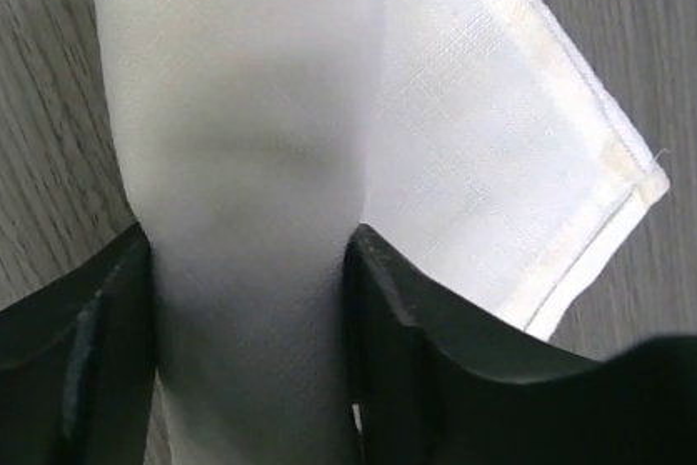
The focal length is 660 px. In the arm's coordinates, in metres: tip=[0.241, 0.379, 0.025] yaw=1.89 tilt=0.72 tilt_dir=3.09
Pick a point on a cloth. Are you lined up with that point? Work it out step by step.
Cloth: at (332, 52)
Spot straight below the gripper: (253, 239)
Gap right in the image ≈ 0.009 m
Gap up in the image ≈ 0.043 m
Image right, in the arm's axes = (cos(yaw), sin(yaw)) = (cos(1.89), sin(1.89)) = (-0.314, 0.949)
Image up, in the arm's axes = (-sin(yaw), cos(yaw)) = (-0.949, -0.314)
Move = gap right × image right + gap up × image up = 0.009 × (-0.314, 0.949) + 0.043 × (-0.949, -0.314) = (-0.044, -0.005) m
Goal = tip + move = (0.241, 0.379) + (-0.044, -0.005) = (0.197, 0.374) m
Length of the move = √((-0.044)² + (-0.005)²) = 0.044 m
Lined up (within 0.02 m)? 0.044 ≥ 0.02, so no
